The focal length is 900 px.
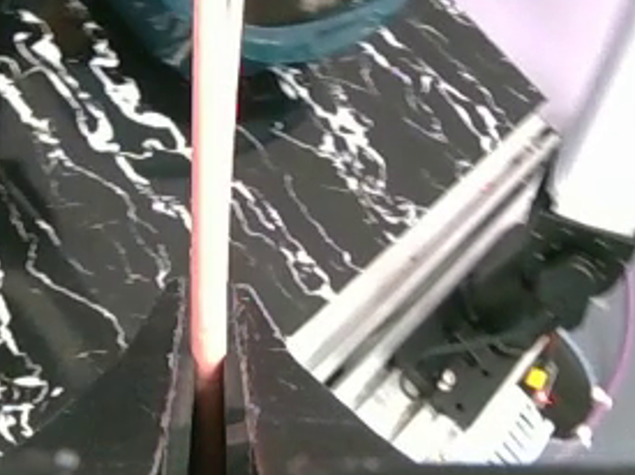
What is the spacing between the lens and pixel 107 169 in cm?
57.4

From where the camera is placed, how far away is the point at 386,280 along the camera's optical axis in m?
0.655

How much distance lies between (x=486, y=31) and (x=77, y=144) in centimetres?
47.1

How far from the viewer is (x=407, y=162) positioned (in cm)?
73.0

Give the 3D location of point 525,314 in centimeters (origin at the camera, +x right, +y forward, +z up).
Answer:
(14.0, 63.3, -5.2)

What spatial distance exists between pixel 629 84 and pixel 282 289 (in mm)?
248

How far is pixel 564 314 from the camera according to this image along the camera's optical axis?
60.5cm

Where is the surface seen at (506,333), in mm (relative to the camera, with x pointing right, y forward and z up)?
(131, 651, -66)

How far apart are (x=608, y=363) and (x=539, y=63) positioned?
0.312 m

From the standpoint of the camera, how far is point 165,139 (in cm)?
61.1

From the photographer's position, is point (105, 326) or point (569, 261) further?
point (569, 261)

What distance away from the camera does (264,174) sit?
0.643 metres

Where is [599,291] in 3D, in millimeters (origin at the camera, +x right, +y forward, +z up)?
(172, 577, -33)

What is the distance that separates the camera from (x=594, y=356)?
2.388 ft

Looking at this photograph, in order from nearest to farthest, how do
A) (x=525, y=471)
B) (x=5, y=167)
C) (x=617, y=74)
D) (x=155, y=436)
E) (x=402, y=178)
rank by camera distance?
(x=525, y=471) → (x=155, y=436) → (x=617, y=74) → (x=5, y=167) → (x=402, y=178)

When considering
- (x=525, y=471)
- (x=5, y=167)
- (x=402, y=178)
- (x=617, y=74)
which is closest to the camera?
(x=525, y=471)

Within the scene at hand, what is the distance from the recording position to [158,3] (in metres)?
0.570

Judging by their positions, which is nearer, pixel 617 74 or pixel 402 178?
pixel 617 74

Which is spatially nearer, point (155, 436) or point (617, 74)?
point (155, 436)

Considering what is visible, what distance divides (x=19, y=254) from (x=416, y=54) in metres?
0.433

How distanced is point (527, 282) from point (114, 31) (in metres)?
0.336

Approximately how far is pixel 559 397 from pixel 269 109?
0.302 meters

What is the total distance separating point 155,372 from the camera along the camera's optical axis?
3.91 inches
